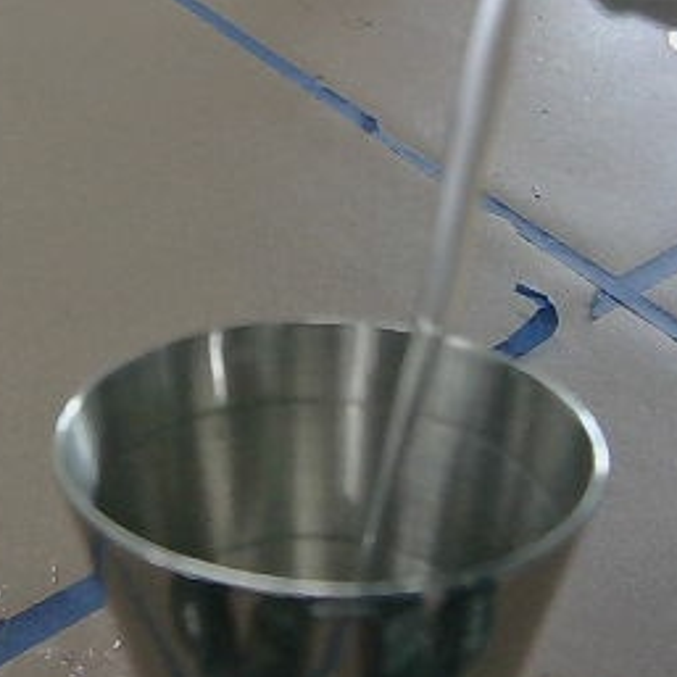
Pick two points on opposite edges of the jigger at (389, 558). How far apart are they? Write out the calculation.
True span ≈ 4.7 cm
Edges: (93, 558), (565, 558)
Span in the image = 565 - 93 = 472 px
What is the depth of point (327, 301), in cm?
43.7
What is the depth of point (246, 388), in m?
0.148
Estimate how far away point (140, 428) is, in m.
0.141
